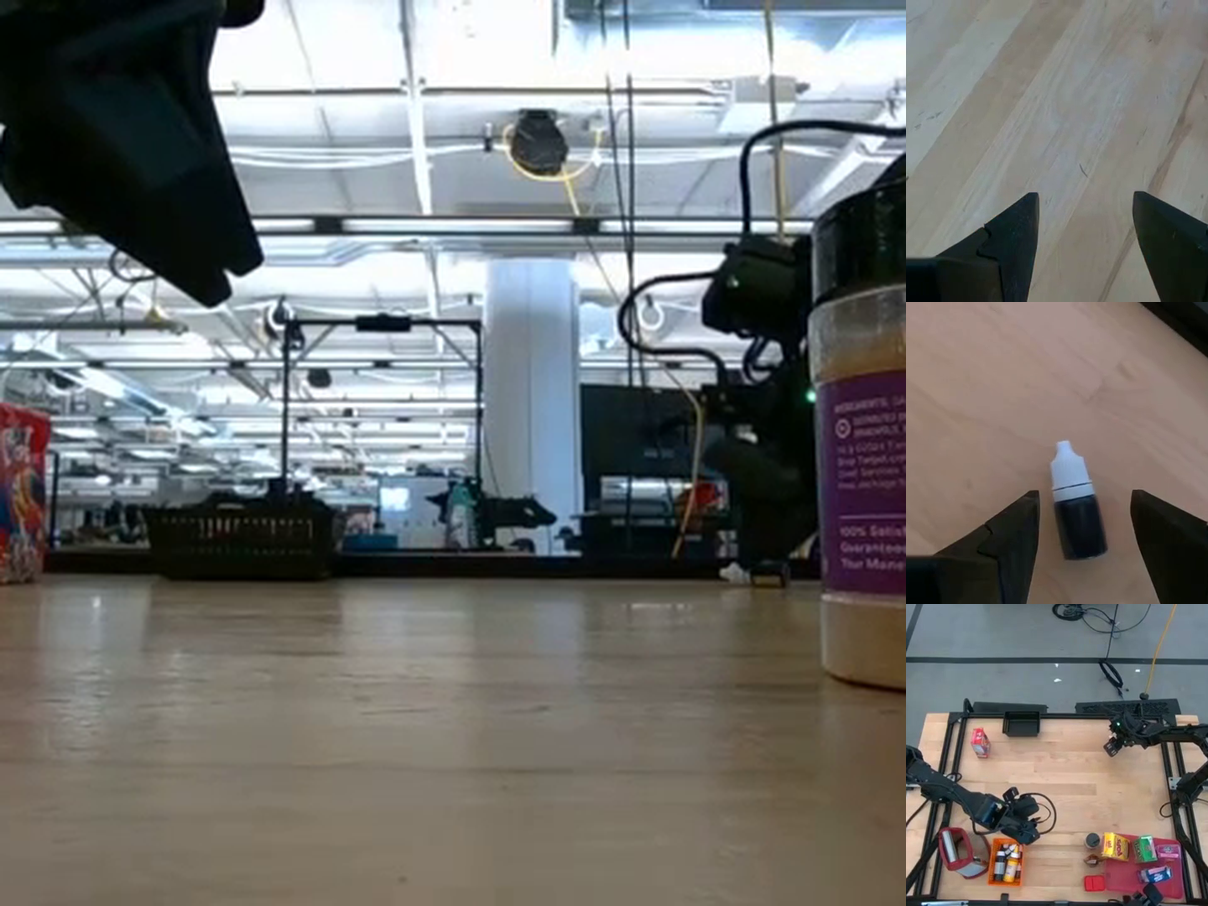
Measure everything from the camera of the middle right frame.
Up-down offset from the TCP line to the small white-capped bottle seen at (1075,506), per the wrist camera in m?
down: 0.004 m
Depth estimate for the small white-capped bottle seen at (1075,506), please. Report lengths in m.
0.113 m
